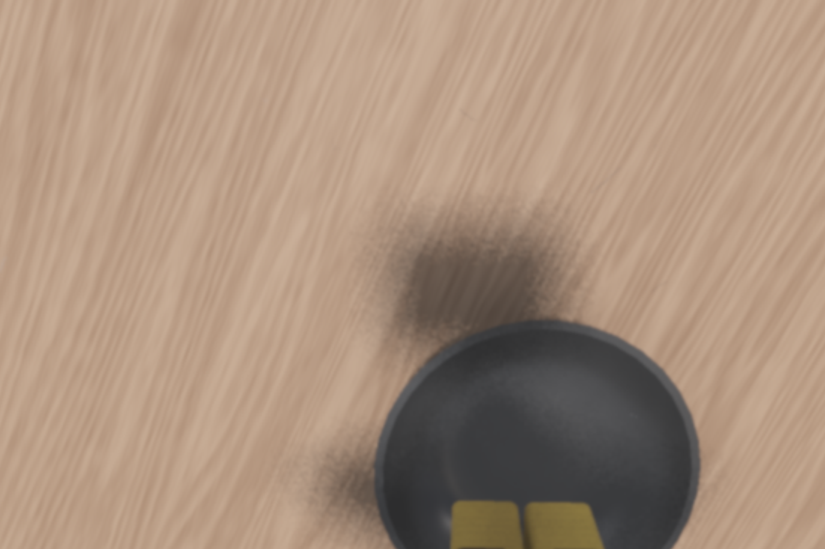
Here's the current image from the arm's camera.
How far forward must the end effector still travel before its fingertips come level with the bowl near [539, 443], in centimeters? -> 12.4
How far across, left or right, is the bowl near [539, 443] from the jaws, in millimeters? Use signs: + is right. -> 19
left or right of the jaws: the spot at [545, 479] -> right
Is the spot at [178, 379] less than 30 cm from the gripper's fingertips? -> yes
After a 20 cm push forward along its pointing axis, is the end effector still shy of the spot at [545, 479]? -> no
